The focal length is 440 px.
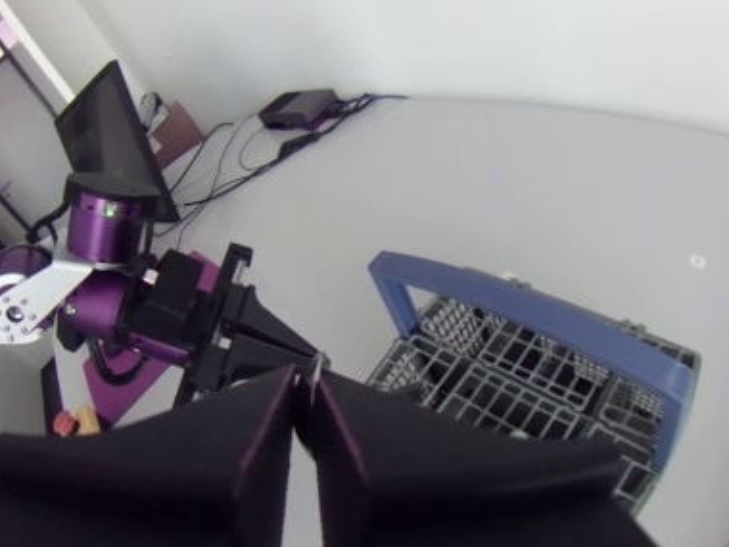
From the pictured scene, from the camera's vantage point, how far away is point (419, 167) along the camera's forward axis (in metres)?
0.726

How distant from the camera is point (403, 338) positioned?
344 mm

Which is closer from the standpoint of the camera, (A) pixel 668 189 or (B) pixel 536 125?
(A) pixel 668 189

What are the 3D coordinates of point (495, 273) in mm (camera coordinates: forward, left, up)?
(507, -158, -1)

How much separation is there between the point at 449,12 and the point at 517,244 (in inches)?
18.37

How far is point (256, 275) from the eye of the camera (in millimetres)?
712

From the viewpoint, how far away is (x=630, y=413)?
22.3 cm

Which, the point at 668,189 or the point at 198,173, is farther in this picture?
the point at 198,173

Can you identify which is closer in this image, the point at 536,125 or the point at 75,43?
the point at 536,125

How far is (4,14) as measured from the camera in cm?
96.0

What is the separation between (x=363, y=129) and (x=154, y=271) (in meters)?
0.729

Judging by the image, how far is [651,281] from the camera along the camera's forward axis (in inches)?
15.72

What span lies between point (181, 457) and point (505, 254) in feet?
1.702

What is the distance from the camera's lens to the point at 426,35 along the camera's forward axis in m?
0.766

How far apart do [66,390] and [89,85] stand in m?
0.684

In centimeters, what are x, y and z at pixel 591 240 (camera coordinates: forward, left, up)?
(47.2, -27.4, 3.7)

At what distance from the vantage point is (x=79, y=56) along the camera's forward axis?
6.383ft
